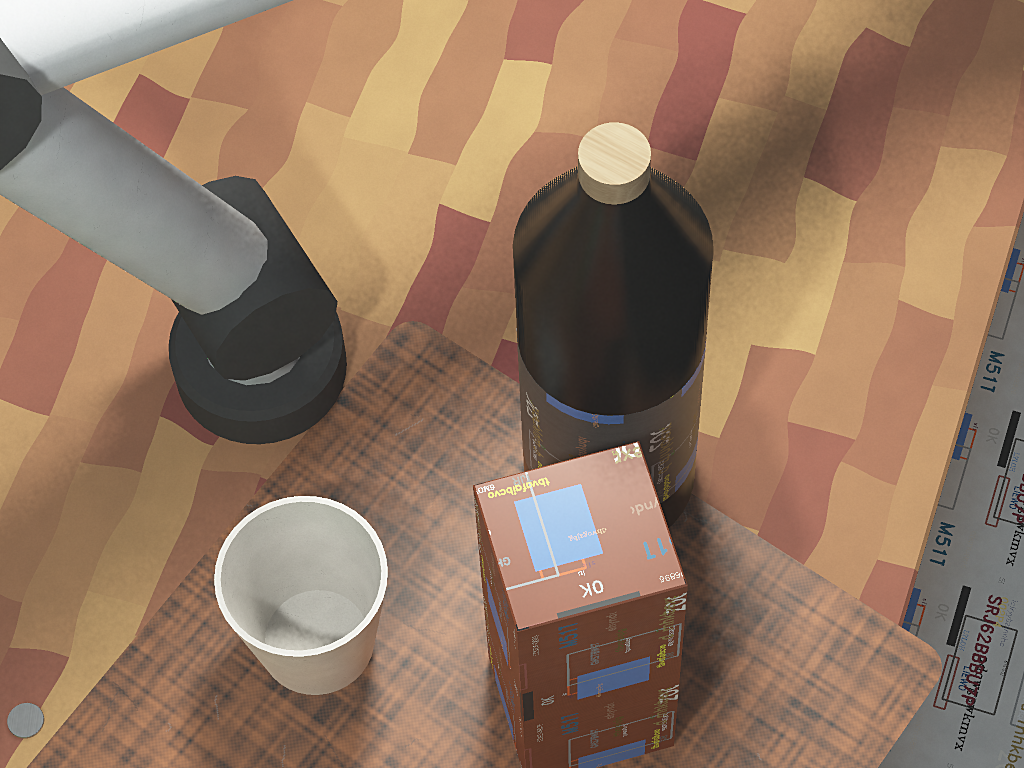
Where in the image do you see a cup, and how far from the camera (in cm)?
(304, 591), 135.4 cm

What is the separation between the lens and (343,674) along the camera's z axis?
1.31 m

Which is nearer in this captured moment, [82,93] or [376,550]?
[376,550]

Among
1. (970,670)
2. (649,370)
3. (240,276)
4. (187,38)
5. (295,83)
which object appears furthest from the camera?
(970,670)

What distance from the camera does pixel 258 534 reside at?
4.252 ft

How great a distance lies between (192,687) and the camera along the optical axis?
4.386ft

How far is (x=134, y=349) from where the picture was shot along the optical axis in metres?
1.42

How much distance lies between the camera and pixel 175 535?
1.38 metres

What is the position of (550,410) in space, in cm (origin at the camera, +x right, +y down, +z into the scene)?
(1.8, 1.2, 124.5)

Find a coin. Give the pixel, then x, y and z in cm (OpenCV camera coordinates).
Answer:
(25, 720), at (-24.1, 16.6, 132.9)

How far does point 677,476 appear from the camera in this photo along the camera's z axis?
4.329 feet

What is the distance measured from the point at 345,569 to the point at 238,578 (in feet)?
0.19

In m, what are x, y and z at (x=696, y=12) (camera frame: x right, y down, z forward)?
(0.104, -0.209, 1.511)

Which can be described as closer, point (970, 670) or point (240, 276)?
point (240, 276)

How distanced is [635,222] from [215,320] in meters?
0.26

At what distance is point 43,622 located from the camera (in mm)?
1355

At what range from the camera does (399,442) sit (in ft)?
4.58

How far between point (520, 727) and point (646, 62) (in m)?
0.43

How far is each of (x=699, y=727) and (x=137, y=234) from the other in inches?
14.66
